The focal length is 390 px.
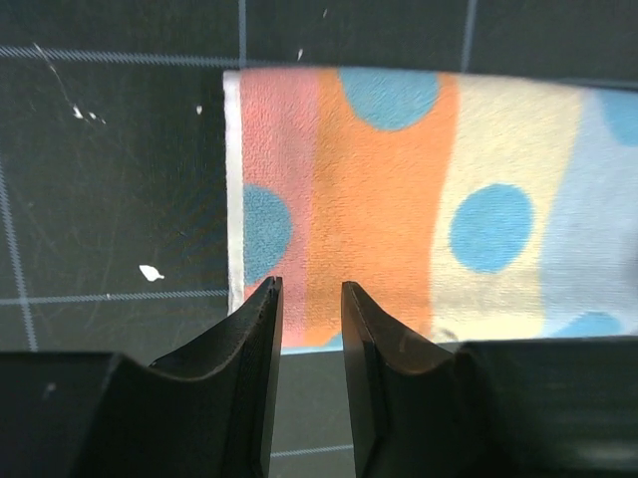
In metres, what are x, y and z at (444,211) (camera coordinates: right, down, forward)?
(0.059, -0.014, 0.185)

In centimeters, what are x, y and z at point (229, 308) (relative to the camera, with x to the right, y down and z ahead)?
(-4.2, 3.1, 18.3)

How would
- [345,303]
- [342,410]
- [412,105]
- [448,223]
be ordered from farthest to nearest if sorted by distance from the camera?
[342,410], [448,223], [412,105], [345,303]

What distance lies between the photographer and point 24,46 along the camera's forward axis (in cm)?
15.5

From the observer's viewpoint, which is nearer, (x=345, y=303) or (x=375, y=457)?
(x=375, y=457)

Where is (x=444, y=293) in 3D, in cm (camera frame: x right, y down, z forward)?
(6.3, 2.6, 19.7)

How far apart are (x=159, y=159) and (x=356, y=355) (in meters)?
0.131

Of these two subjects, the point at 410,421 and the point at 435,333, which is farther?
the point at 435,333

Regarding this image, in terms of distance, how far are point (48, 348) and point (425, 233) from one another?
0.194 meters

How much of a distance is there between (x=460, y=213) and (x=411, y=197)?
0.090 feet

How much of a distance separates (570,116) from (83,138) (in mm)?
218

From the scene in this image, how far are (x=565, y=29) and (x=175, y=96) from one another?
0.617ft

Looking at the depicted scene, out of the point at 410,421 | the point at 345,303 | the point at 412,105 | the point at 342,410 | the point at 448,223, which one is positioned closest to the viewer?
the point at 410,421

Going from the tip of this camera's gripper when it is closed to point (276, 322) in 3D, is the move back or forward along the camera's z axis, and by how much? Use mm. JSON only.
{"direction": "back", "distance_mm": 25}

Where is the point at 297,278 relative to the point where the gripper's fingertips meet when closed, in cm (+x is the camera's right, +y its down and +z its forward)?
(-0.7, -0.1, 3.2)

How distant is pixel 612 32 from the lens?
0.193 m

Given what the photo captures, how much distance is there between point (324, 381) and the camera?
0.739 ft

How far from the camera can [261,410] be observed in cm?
9.2

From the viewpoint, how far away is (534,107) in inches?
6.85

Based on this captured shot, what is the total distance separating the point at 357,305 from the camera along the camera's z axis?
0.111 m

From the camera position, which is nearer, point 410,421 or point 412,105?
point 410,421

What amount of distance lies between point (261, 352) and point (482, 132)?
0.460ft

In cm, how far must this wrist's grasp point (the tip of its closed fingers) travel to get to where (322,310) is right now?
3.8

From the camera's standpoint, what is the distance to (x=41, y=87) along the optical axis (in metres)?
0.159

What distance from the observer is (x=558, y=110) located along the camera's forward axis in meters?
0.176

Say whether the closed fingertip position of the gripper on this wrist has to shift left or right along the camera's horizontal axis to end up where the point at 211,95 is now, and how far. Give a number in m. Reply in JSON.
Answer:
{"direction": "left", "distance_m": 0.044}

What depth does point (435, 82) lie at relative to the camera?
6.48 inches
